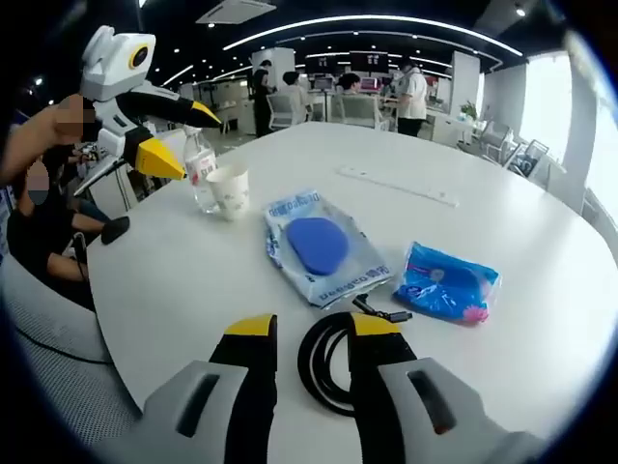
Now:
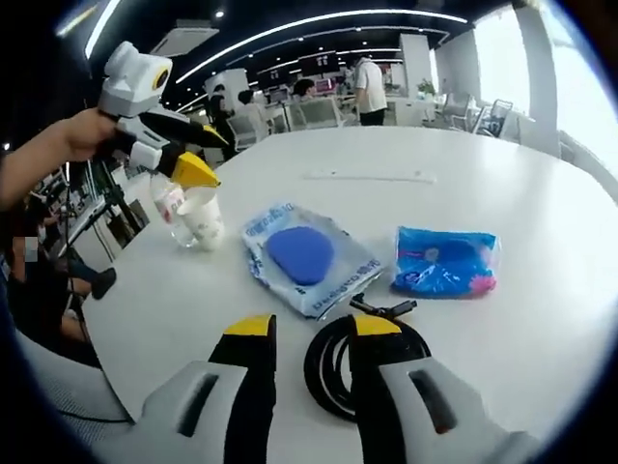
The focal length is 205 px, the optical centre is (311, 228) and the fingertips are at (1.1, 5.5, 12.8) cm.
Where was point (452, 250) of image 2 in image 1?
[456, 276]
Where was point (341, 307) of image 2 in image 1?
[344, 302]
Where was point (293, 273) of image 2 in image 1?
[306, 260]
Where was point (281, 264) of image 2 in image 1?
[297, 249]
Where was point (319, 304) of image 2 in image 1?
[325, 296]
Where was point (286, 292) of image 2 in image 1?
[297, 277]
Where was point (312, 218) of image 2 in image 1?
[334, 213]
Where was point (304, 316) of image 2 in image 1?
[309, 303]
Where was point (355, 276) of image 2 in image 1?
[364, 278]
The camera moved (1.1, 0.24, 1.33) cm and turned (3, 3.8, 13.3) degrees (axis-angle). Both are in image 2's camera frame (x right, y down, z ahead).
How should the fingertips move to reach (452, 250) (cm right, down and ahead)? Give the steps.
Same point in image 1: (456, 276)
Lens distortion: too large to triangulate
Depth ≈ 19.1 cm
Right of the camera ≈ 15.9 cm
Down from the camera ≈ 2.6 cm
Offset = (right, down, depth) - fingertips = (15.9, 2.6, 19.1) - (1.1, 5.5, 12.8) = (14.8, -2.9, 6.3) cm
Between the fingers? no
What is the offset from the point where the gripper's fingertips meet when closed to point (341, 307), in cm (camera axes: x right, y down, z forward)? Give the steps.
Same point in image 1: (344, 302)
Lens distortion: small
Corrected for the turn = (344, 302) rotated by (-3, -3.8, -13.3) degrees = (348, 305)
Shift in x = 348 - 341 = 7 px, too small to triangulate
Depth ≈ 20.1 cm
Right of the camera ≈ 3.1 cm
Down from the camera ≈ 8.3 cm
Offset = (right, down, depth) - fingertips = (3.1, 8.3, 20.1) - (1.1, 5.5, 12.8) = (2.0, 2.8, 7.3) cm
Between the fingers? no
